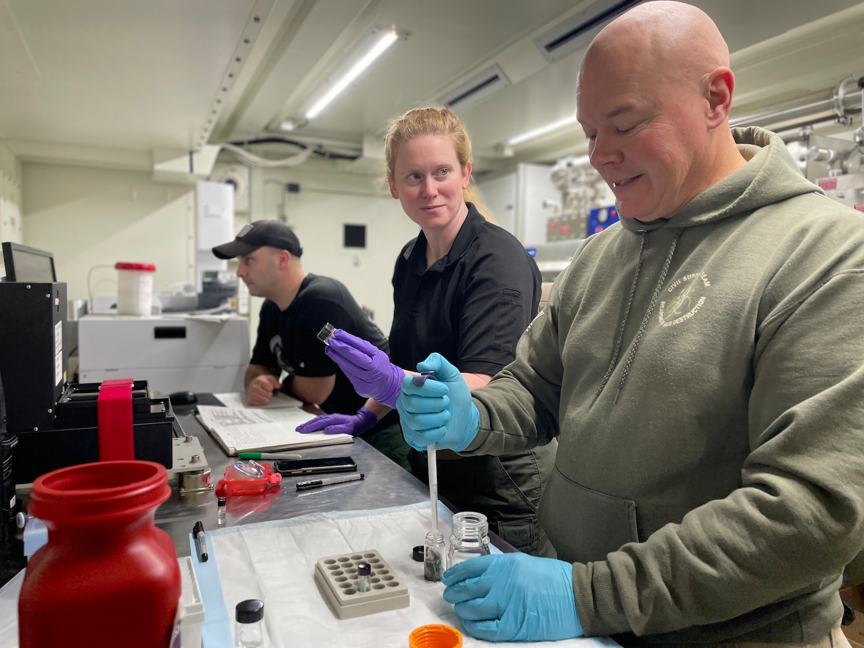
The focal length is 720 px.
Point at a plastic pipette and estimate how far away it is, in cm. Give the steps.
Pixel: (435, 534)
Edge pixels: (426, 371), (436, 581)
Span in pixels = √((436 - 426)² + (581 - 371)²) = 210 px
Real span ≈ 24.5 cm
Depth = focal length × real span / span in pixels = 720 × 24.5 / 210 = 84.0 cm
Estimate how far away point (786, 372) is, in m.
0.730
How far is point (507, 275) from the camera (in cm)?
123.7
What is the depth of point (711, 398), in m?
0.796
